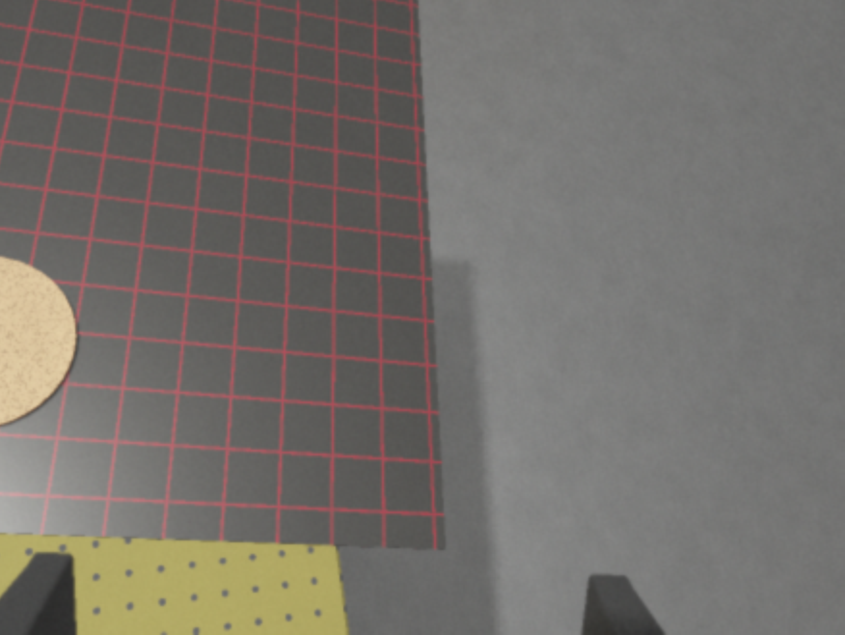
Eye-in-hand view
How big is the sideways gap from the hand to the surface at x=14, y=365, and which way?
Left by 165 mm.

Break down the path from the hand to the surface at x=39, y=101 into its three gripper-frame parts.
Left by 181 mm, up by 61 mm and forward by 376 mm.

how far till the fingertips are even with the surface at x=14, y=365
270 mm.

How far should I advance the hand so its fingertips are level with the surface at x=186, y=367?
295 mm.

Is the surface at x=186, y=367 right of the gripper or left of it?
Left.

